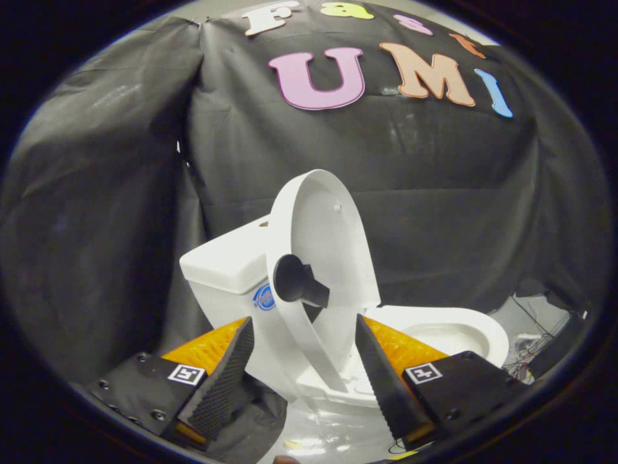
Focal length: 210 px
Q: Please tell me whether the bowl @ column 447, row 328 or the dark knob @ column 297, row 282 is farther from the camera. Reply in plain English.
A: That's the bowl.
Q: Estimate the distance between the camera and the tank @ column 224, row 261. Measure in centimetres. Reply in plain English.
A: Roughly 22.0 centimetres from the viewpoint.
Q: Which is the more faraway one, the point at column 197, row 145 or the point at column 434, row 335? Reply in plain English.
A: It's the point at column 197, row 145.
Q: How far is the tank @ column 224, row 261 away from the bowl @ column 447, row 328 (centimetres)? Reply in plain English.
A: It comes to 52.9 centimetres.
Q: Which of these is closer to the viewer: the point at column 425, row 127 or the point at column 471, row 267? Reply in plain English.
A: The point at column 425, row 127 is closest.
